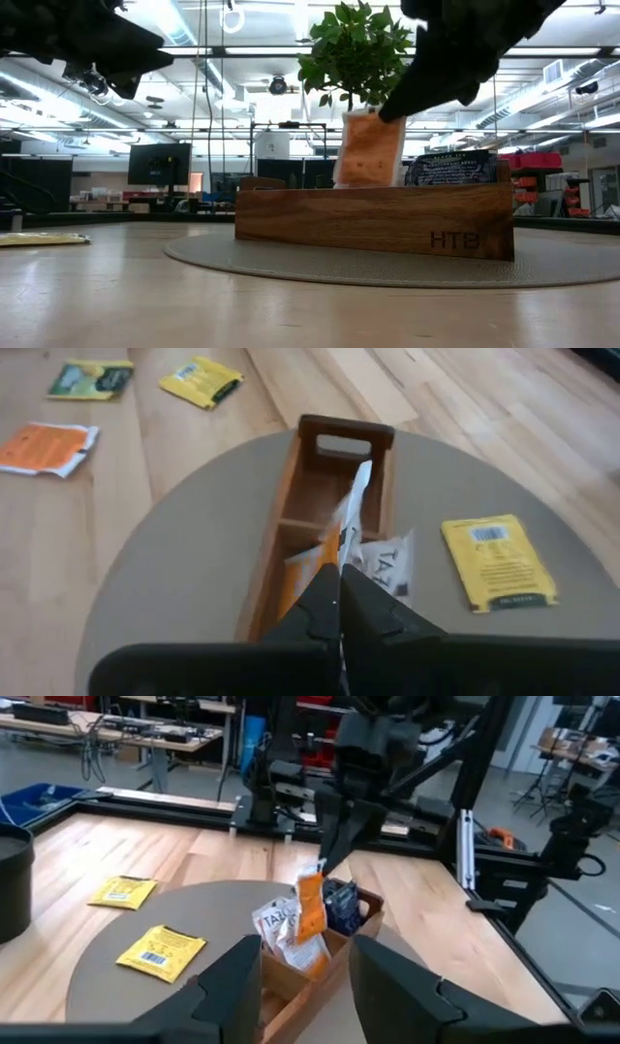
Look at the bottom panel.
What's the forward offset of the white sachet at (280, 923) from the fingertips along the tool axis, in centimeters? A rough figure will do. Looks like 22 centimeters.
